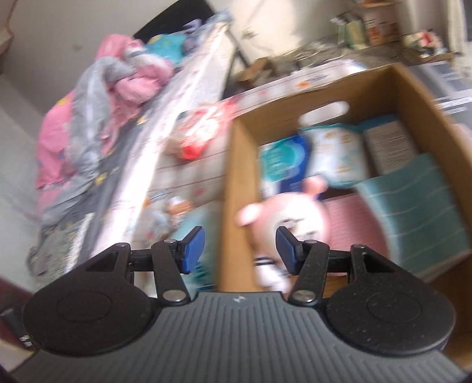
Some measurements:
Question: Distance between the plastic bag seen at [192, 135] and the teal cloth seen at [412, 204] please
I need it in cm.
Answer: 48.2 cm

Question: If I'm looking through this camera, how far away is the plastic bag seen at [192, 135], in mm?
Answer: 532 mm

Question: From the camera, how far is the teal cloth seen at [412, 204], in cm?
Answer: 21.8 cm

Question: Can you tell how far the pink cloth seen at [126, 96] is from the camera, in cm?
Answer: 98.6 cm

